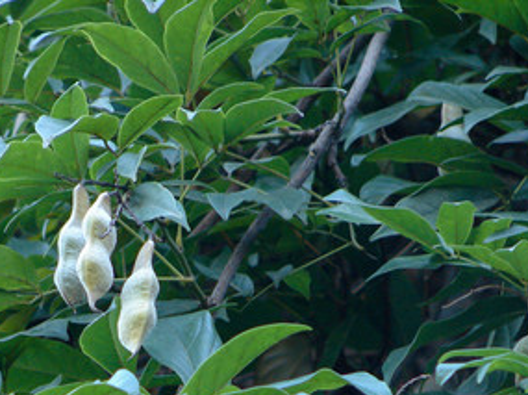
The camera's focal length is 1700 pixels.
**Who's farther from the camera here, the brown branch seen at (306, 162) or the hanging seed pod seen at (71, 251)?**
the brown branch

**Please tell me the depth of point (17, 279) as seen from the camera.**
985 mm

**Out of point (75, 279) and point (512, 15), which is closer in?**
point (75, 279)

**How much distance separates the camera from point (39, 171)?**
926 mm

